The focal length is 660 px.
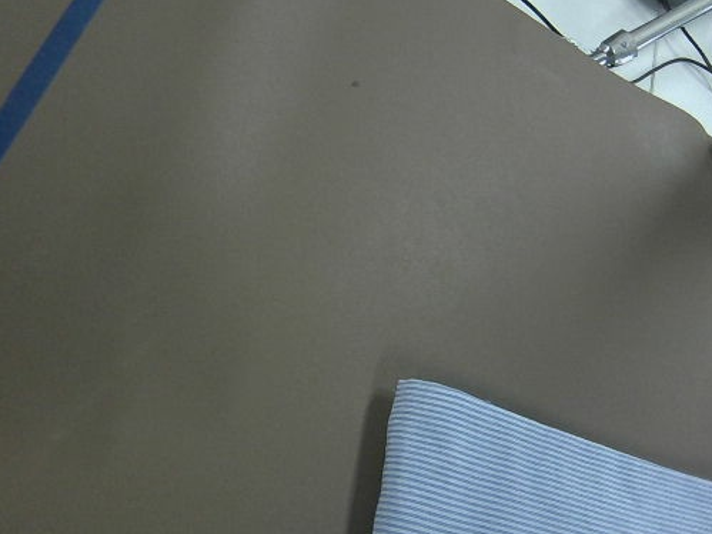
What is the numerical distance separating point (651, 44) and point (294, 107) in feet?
1.566

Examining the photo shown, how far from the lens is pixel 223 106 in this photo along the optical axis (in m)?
0.296

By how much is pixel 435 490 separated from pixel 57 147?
0.670ft

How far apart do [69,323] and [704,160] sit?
398mm

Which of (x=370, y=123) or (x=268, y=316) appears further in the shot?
(x=370, y=123)

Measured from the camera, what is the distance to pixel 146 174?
270 mm

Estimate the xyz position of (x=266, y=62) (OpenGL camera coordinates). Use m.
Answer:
(-0.042, 0.095, -0.315)

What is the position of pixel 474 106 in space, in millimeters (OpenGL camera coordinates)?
(64, 87, -365)

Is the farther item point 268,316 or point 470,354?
point 470,354

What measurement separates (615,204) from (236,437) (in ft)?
0.855

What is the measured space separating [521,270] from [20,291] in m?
0.229

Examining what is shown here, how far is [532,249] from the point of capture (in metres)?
0.348

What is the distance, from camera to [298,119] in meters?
0.312

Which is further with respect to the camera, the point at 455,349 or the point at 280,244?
the point at 455,349

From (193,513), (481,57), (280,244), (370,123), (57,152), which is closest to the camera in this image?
(193,513)

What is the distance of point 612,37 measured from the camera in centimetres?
57.4

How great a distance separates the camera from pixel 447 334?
0.308 meters

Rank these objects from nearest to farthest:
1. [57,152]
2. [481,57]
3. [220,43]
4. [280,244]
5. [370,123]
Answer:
[57,152] → [280,244] → [220,43] → [370,123] → [481,57]

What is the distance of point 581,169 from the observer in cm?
38.6

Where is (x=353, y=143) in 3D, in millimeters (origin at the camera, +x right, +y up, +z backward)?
(-1, 59, -321)

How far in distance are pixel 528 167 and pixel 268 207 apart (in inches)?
6.16

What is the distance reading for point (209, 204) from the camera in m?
0.277

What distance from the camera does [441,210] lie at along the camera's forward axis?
0.331m
